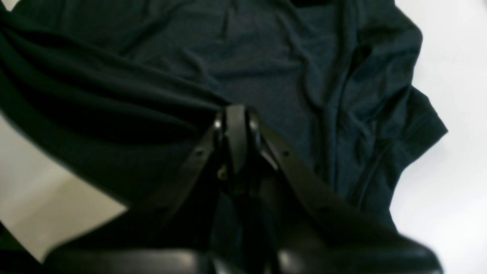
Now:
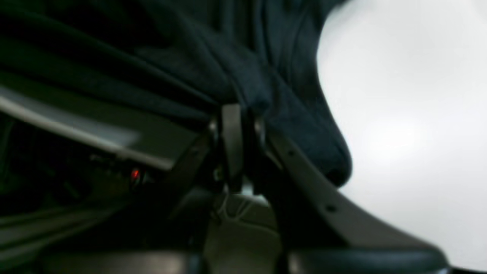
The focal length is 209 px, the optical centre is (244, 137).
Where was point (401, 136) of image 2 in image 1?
out of view
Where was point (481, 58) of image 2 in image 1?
out of view
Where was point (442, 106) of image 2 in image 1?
out of view
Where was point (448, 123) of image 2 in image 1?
out of view
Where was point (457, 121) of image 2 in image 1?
out of view
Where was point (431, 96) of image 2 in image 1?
out of view
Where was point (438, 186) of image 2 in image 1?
out of view
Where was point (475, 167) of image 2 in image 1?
out of view
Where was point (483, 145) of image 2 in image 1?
out of view
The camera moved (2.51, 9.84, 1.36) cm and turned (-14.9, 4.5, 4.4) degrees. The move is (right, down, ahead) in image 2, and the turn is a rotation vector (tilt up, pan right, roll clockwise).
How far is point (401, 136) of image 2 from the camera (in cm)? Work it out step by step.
In image 1: out of view, so can't triangulate
Depth by eye: about 16.2 cm
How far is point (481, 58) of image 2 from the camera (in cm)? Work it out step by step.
In image 1: out of view, so can't triangulate
Depth by eye: about 17.7 cm
